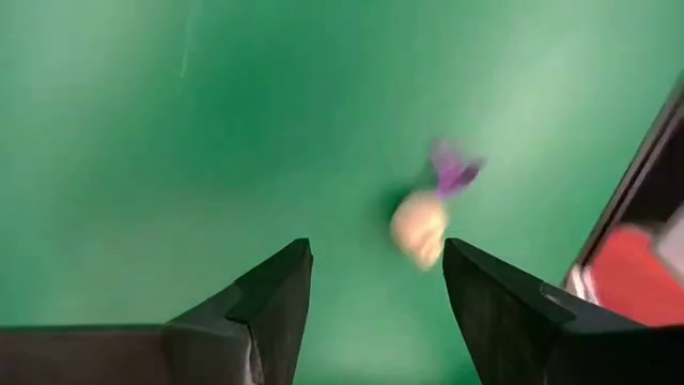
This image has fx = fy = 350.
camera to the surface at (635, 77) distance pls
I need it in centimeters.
17.8
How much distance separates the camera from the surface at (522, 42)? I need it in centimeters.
14.1
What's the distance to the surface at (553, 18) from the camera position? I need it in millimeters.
141
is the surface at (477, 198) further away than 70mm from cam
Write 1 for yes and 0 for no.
1
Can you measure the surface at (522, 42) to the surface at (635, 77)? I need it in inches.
3.4
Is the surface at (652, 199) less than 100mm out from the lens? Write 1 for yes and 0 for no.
0
